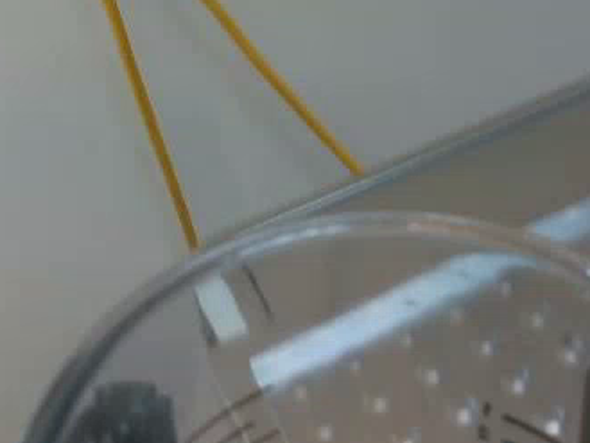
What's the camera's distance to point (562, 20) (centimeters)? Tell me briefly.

Point (562, 20) sits 114.3 cm from the camera.

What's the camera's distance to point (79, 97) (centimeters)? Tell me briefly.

Point (79, 97) sits 99.9 cm from the camera.

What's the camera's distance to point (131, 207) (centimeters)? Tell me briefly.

Point (131, 207) sits 105.9 cm from the camera.

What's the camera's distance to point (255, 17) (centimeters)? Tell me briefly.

Point (255, 17) sits 102.3 cm from the camera.

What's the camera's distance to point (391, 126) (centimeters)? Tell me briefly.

Point (391, 126) sits 112.4 cm from the camera.

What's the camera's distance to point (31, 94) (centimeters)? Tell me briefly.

Point (31, 94) sits 98.4 cm from the camera.

